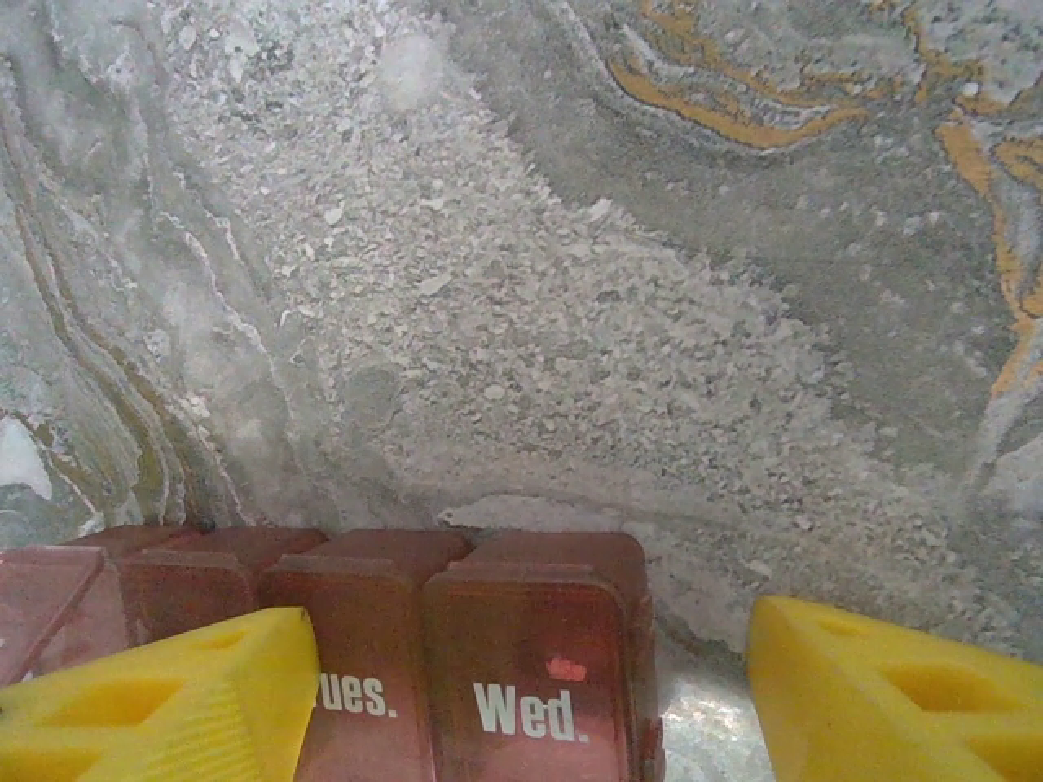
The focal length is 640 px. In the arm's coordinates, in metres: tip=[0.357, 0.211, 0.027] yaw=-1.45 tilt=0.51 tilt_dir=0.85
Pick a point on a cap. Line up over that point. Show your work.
Cap: at (356, 585)
Going straight down, the gripper lands at: (530, 632)
Offset right in the image ≈ -0.023 m
Offset up in the image ≈ 0.008 m
Image right, in the arm's axes = (cos(yaw), sin(yaw)) = (cos(-1.45), sin(-1.45)) = (0.121, -0.993)
Image up, in the arm's axes = (-sin(yaw), cos(yaw)) = (0.993, 0.121)
Move = offset right * image right + offset up * image up = -0.023 * (0.121, -0.993) + 0.008 * (0.993, 0.121) = (0.005, 0.024) m
New position = tip + move = (0.357, 0.211) + (0.005, 0.024) = (0.362, 0.235) m
Length of the move = sqrt(0.005^2 + 0.024^2) = 0.025 m
Lined up before moving (within 0.02 m)? 0.025 >= 0.02, so no
